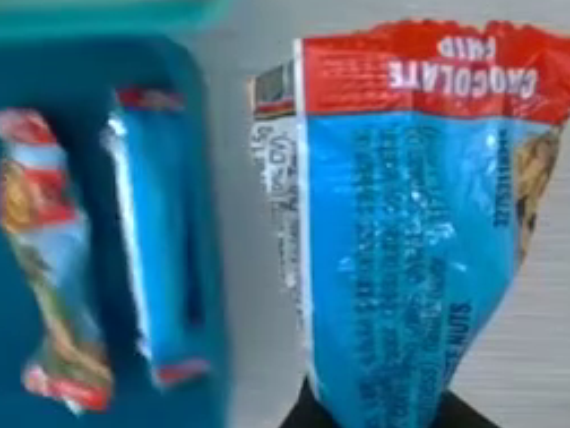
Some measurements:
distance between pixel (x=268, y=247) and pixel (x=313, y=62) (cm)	25.2
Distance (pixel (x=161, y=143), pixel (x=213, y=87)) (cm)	3.3
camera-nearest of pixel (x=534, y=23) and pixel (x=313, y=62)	pixel (x=313, y=62)
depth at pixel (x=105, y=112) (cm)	31.7
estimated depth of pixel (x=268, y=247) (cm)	32.8
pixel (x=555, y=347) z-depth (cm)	32.8
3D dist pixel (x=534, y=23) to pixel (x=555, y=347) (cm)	14.3
